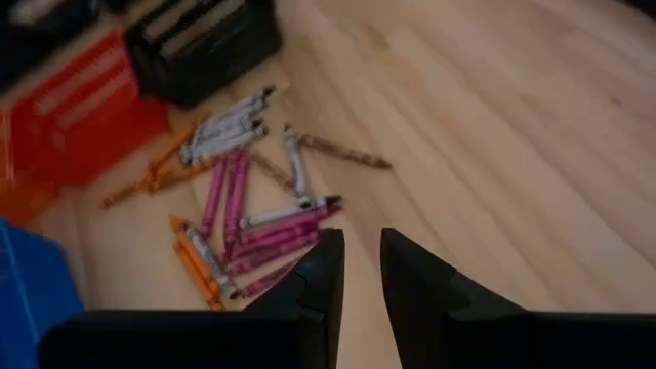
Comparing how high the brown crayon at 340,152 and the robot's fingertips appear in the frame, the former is higher.
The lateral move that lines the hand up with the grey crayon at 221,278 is 4.0 in left.
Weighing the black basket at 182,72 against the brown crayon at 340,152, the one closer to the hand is the brown crayon.
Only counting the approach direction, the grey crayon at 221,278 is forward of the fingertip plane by 5.2 in.
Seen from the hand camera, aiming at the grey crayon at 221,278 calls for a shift down.
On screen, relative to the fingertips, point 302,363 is lower.
